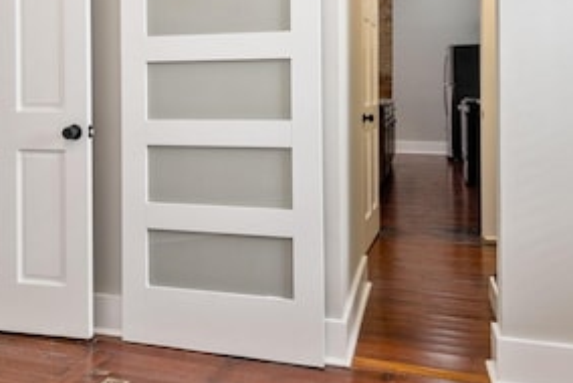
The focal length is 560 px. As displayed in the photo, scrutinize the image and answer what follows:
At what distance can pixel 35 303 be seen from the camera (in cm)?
267

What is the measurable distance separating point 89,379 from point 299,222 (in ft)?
3.47

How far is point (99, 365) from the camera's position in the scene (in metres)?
2.45

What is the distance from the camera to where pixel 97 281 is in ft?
9.04

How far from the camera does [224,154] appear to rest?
97.6 inches

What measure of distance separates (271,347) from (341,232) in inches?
22.6

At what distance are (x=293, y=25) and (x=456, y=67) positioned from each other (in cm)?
685

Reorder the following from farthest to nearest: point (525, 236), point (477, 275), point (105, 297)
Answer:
point (477, 275) → point (105, 297) → point (525, 236)

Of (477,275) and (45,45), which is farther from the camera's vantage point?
(477,275)

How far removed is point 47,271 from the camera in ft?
8.66

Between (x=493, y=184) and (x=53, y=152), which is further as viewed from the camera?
(x=493, y=184)

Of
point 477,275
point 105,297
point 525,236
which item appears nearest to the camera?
point 525,236

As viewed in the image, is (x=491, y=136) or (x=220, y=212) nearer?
(x=220, y=212)

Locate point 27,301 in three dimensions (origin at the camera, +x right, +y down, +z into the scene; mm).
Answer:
(-1241, 509, 2671)

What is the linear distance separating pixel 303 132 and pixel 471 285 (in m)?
1.74

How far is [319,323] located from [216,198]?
2.23 ft

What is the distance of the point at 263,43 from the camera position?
2.33 meters

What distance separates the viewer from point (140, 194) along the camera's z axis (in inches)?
101

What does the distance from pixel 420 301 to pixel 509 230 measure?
1056 millimetres

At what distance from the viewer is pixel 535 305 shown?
2338 millimetres

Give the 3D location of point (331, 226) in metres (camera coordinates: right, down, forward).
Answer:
(0.19, 0.14, 2.48)

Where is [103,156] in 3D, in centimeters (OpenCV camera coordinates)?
(-89, -18, 264)

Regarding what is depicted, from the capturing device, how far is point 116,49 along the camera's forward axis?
8.32ft
